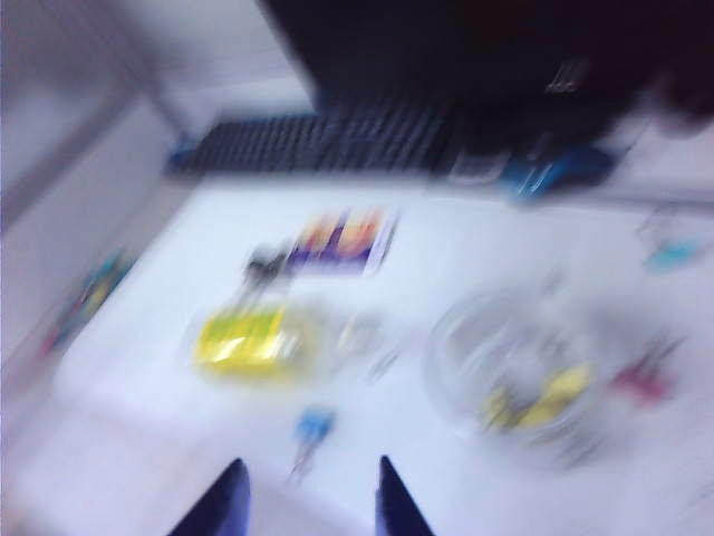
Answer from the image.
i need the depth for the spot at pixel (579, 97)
approx. 17.7 inches

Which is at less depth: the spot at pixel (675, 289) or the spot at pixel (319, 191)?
the spot at pixel (675, 289)

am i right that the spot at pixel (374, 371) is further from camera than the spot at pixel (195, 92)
no

